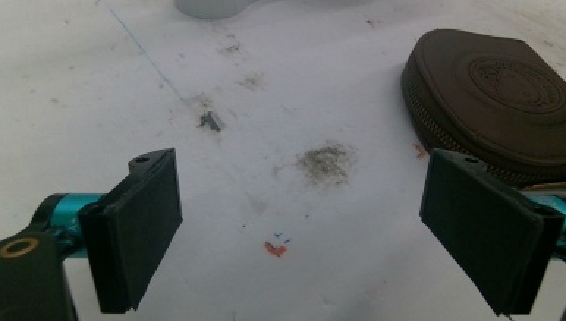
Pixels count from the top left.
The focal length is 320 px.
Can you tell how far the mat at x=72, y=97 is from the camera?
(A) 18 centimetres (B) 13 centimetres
A
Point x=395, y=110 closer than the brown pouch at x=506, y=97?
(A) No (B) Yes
A
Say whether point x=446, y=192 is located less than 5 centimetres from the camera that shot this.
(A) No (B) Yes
A
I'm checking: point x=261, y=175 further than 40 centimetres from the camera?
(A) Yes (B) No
B
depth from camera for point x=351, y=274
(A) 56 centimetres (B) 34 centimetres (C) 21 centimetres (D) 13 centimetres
D
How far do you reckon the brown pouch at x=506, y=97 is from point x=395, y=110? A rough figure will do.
6 centimetres
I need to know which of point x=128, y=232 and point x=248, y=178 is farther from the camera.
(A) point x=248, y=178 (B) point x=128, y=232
A
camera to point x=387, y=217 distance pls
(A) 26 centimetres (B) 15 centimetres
B
